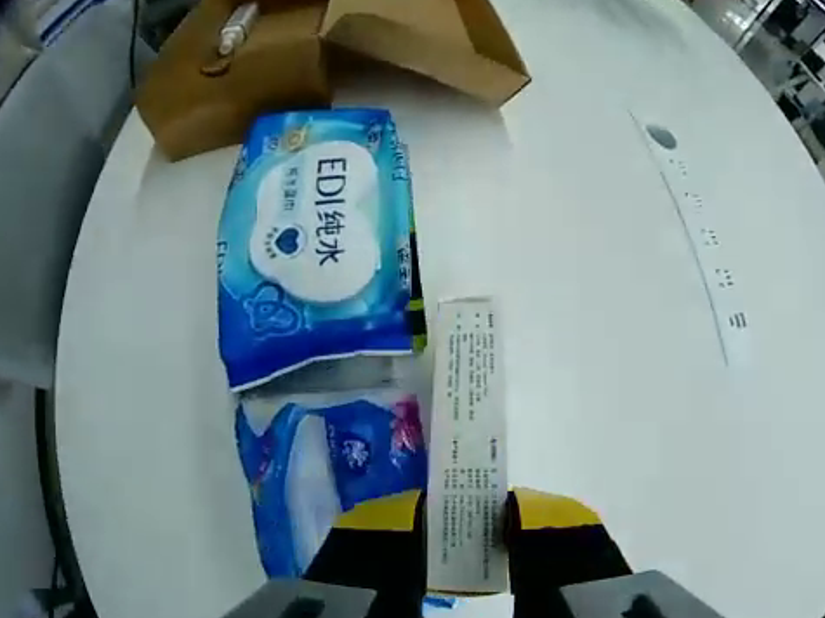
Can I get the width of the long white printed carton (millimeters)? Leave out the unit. 26
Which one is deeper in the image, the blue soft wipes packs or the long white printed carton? blue soft wipes packs
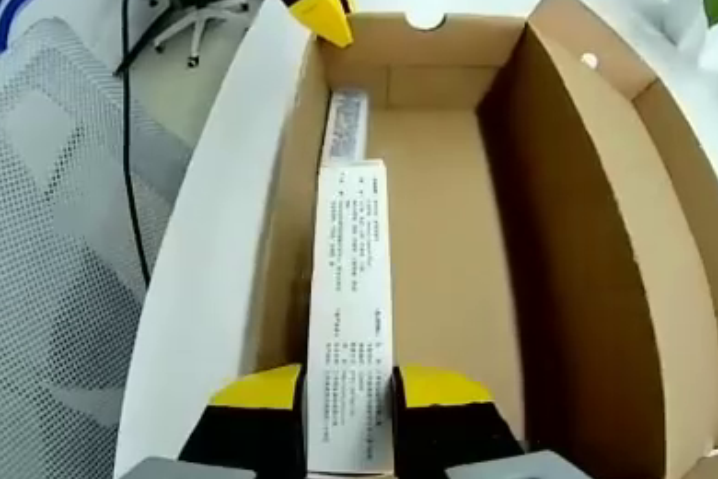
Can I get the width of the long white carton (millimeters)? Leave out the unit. 26
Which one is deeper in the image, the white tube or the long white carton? white tube
